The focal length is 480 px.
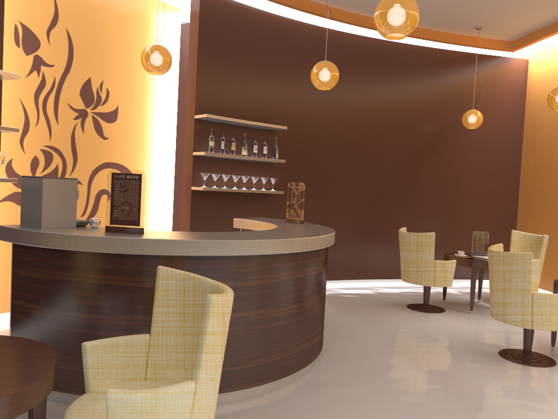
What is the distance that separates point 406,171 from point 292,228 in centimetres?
401

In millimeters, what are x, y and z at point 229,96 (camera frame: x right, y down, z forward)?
(-633, -1445, 6205)

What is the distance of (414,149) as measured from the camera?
7677mm

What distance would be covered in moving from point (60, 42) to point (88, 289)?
3.50m

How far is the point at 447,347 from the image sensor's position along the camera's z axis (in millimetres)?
4652

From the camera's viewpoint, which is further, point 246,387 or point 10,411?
point 246,387

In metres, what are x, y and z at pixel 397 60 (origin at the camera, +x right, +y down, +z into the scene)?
(1.84, -2.31, 7.49)

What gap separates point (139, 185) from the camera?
3145mm

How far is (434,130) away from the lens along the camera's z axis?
25.4 feet

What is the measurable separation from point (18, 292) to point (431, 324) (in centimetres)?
421

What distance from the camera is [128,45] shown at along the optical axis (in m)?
5.96

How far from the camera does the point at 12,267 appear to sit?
325cm

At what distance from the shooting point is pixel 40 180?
315cm

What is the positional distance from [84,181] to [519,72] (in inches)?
274

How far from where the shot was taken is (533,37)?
7.30m

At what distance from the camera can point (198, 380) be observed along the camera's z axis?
1.88 metres

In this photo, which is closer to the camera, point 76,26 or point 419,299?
point 76,26

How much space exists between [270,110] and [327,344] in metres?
3.38

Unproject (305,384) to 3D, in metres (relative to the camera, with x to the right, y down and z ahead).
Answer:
(0.20, 1.30, 3.60)

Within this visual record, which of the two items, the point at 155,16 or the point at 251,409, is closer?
the point at 251,409

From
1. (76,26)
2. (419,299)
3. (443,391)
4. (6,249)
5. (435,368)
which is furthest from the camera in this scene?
(419,299)

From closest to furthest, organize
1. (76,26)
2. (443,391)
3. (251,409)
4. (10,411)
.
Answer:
(10,411) → (251,409) → (443,391) → (76,26)

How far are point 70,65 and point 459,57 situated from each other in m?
5.81
